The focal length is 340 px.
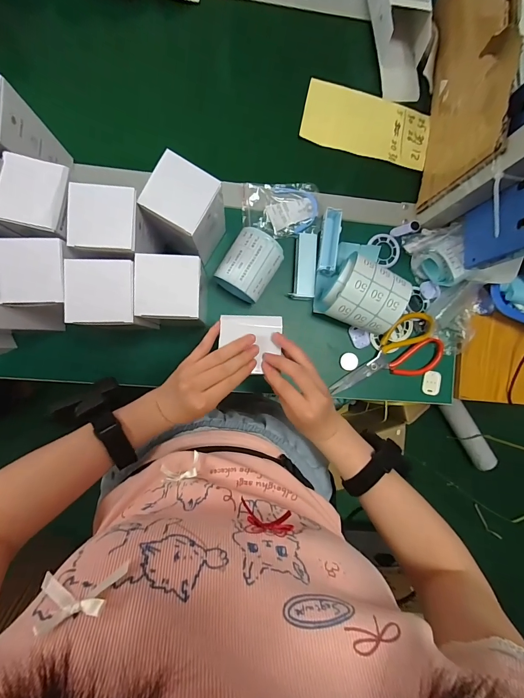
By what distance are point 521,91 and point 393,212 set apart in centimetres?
21.0

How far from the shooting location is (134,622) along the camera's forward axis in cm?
17.0

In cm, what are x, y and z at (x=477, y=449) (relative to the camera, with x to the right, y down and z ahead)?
(81.3, 37.9, 127.7)

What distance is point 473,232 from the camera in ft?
1.653

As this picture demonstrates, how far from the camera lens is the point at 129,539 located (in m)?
0.208

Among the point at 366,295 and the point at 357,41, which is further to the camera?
the point at 357,41

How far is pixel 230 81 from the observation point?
69.9 centimetres

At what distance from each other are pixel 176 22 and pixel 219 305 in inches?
20.17

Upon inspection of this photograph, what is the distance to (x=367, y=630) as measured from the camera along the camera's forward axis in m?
0.178

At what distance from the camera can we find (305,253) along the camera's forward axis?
53.7 cm

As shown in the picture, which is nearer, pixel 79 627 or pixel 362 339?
pixel 79 627

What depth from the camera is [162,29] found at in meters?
0.596

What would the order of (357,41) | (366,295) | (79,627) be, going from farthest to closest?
1. (357,41)
2. (366,295)
3. (79,627)

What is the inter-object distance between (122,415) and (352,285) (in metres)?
0.344

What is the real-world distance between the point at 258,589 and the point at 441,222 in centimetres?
57.6

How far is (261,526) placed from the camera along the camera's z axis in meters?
0.232

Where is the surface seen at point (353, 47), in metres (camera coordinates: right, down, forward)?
(0.188, -0.618, 0.691)

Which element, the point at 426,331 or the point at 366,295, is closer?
the point at 366,295

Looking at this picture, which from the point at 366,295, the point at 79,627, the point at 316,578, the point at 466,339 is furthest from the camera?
the point at 466,339

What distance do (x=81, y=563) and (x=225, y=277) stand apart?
369mm

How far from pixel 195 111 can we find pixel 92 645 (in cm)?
86.4

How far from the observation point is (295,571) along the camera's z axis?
0.205 meters

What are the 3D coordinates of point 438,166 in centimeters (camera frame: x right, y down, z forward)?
(27.5, -28.4, 52.6)
